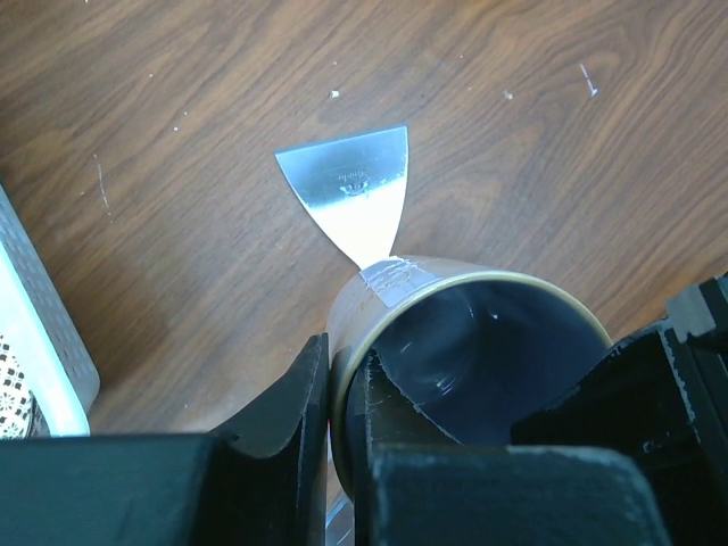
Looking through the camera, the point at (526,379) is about 0.17 m away.
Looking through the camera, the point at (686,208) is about 0.32 m away.
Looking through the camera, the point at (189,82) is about 0.28 m away.
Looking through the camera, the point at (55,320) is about 0.24 m away.
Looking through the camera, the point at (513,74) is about 0.31 m away.
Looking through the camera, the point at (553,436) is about 0.14 m away.
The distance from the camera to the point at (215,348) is 0.28 m.
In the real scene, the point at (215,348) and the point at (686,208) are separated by 0.35 m, point to point.
